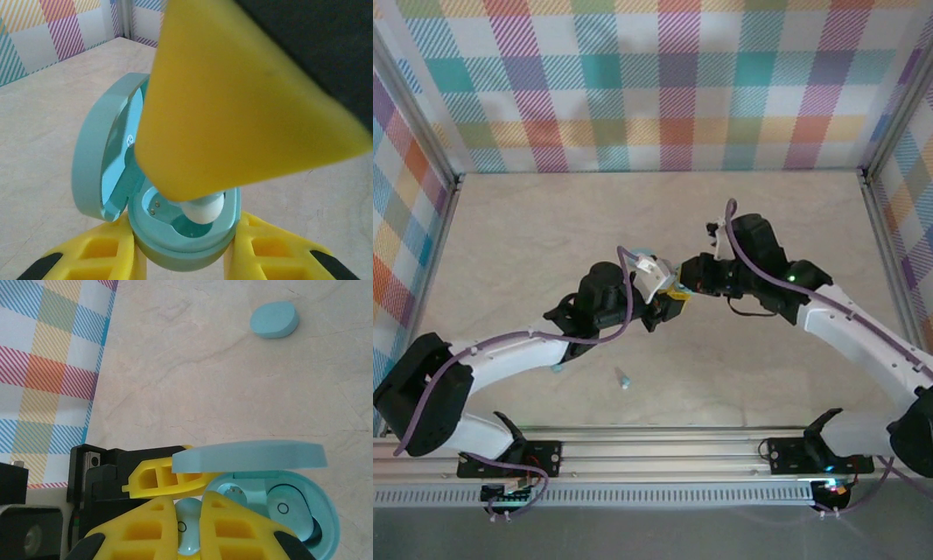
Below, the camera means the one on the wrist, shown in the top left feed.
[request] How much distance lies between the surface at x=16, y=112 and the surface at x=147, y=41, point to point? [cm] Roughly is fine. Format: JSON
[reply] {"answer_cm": 47}
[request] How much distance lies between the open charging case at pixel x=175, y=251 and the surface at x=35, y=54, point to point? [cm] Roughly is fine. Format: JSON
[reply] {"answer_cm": 61}
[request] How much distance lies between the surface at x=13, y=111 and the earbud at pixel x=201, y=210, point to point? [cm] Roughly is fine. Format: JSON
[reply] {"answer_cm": 47}
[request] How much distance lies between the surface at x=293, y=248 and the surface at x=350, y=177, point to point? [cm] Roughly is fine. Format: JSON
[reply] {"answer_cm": 38}
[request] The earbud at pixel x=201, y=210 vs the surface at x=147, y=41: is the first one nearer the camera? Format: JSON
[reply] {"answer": true}
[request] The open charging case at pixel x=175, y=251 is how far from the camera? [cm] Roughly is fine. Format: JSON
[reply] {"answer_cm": 7}
